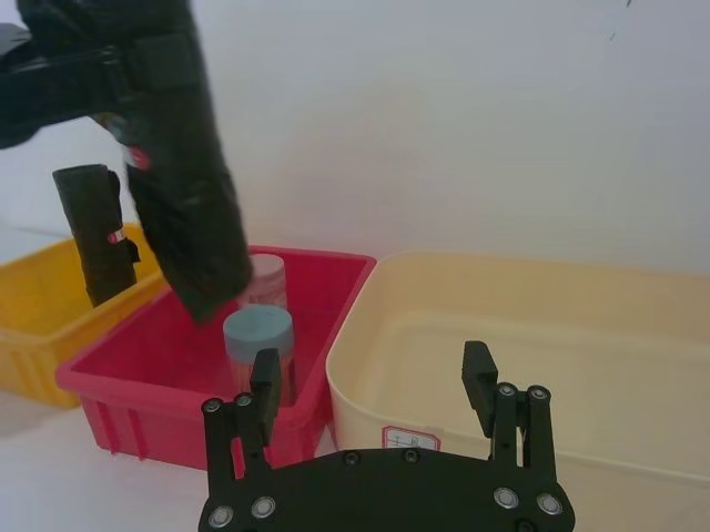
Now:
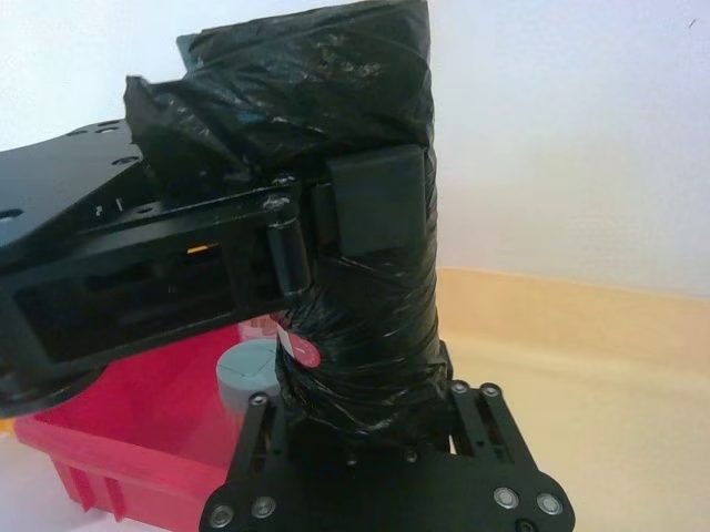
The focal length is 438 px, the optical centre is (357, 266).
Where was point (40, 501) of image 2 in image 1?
[70, 448]
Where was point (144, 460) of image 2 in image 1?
[165, 395]
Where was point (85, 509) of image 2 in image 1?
[112, 453]
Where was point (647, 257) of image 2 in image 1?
[595, 237]
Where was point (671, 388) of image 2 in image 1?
[618, 348]
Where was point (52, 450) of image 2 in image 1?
[84, 390]
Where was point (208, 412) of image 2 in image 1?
[212, 378]
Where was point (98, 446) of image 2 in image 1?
[125, 386]
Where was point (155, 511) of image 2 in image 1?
[172, 447]
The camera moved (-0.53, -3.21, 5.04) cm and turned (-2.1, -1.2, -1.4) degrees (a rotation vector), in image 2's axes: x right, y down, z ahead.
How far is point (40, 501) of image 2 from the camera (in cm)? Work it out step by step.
Same point in image 1: (70, 448)
Lens distortion: small
Without the rotation = (70, 448) rotated by (2.1, 1.2, 1.4) degrees = (83, 420)
Disparity in y = 420 - 501 = -81 px
Pixels from centre = 420 - 266 = 154 px
Depth = (focal length × move down - pixels from centre × move ahead) / disparity = (438 × (-3.21) - 154 × 5.04) / (-81) = (-1405.98 - 776.16) / (-81) = -2182.14 / (-81) = 26.9 cm
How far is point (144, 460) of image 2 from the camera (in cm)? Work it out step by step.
Same point in image 1: (165, 395)
Lens distortion: small
Without the rotation = (165, 395) rotated by (2.1, 1.2, 1.4) degrees = (175, 372)
Disparity in y = 372 - 460 = -88 px
Pixels from centre = 372 - 266 = 106 px
Depth = (focal length × move down - pixels from centre × move ahead) / disparity = (438 × (-3.21) - 106 × 5.04) / (-88) = (-1405.98 - 534.24) / (-88) = -1940.22 / (-88) = 22.0 cm
